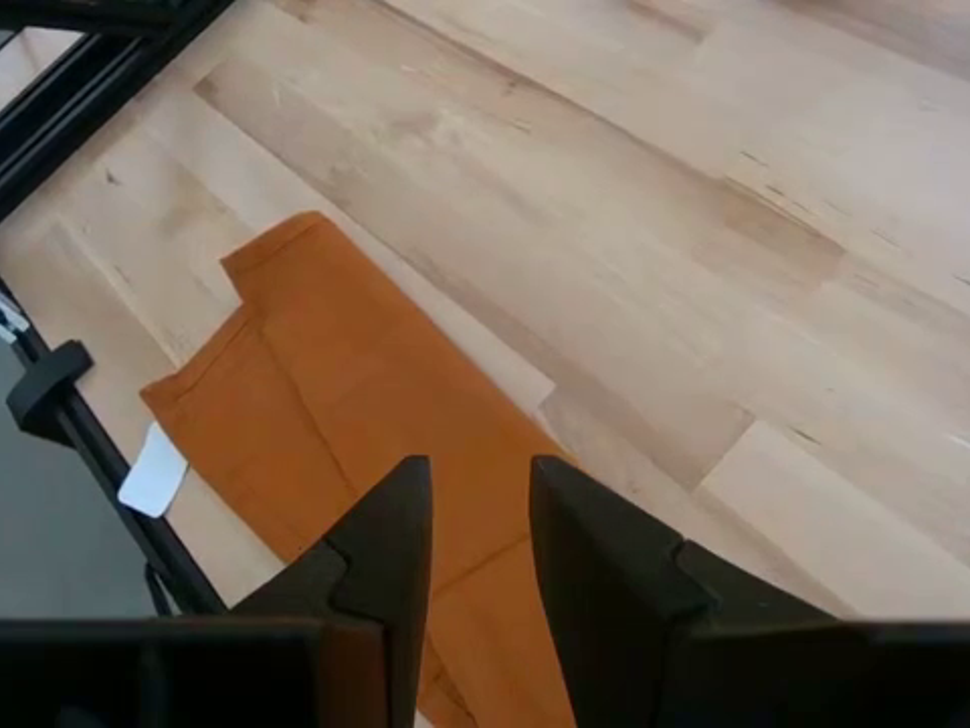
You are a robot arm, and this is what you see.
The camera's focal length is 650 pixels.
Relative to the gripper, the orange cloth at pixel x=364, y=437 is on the left.
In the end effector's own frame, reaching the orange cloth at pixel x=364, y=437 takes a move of 44 mm left, 98 mm down and 210 mm forward.
